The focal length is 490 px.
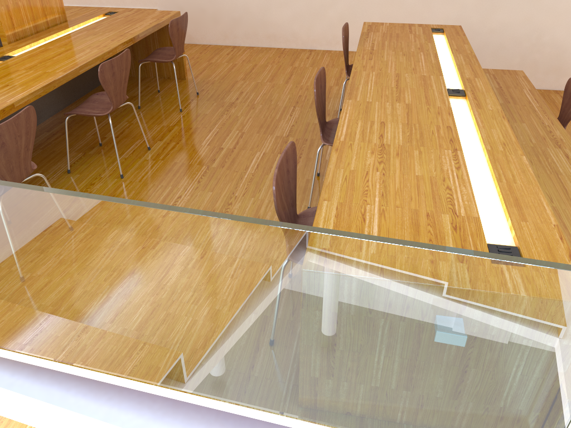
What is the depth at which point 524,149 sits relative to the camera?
107 inches

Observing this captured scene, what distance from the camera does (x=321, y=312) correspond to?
1369 mm

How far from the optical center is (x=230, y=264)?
1.36 m

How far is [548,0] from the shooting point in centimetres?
491

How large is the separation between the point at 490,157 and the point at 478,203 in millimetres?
341

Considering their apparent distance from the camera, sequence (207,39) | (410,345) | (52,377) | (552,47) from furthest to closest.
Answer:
(207,39) → (552,47) → (52,377) → (410,345)

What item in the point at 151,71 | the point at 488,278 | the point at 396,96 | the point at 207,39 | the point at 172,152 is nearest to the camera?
the point at 488,278

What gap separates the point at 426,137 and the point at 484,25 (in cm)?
374

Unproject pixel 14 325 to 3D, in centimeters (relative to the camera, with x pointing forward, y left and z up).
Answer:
(181, 99, -41)

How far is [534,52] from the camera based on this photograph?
5.18 m

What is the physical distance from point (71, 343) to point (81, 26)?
310 cm

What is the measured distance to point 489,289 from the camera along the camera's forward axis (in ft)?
3.88

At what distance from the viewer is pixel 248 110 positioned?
4022 millimetres

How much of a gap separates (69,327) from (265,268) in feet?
2.75

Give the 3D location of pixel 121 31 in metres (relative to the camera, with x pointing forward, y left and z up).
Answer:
(3.74, 1.24, 1.38)

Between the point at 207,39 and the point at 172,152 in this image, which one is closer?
the point at 172,152

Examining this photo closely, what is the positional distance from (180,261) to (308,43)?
15.3 ft

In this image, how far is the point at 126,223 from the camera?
138 cm

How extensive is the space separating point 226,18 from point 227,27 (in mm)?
103

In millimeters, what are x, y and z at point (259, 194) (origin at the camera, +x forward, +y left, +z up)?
(2890, 152, 112)

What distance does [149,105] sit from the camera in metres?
4.13

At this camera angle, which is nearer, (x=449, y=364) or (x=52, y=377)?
(x=449, y=364)

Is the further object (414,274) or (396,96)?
(396,96)
